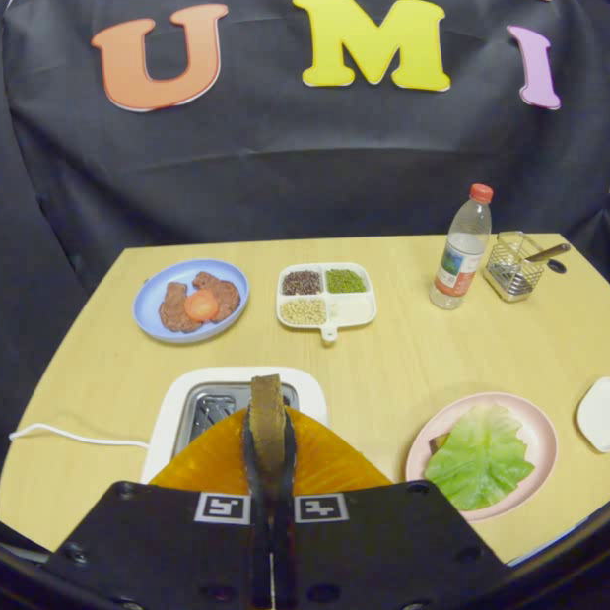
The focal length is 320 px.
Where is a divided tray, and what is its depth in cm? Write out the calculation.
Location: (327, 296)
Edge pixels: (276, 302), (376, 302)
Span in the image = 376 - 276 = 100 px
Actual span ≈ 16.2 cm
Depth = focal length × actual span / span in the image = 320 × 16.2 / 100 = 51.8 cm
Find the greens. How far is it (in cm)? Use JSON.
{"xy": [478, 456], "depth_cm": 23.6}
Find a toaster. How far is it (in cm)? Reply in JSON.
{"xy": [232, 402], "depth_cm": 21.2}
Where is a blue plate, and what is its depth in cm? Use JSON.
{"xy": [153, 299], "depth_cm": 52.8}
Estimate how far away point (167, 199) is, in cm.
73.1
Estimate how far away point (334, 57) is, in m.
0.530
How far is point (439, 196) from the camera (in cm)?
74.5
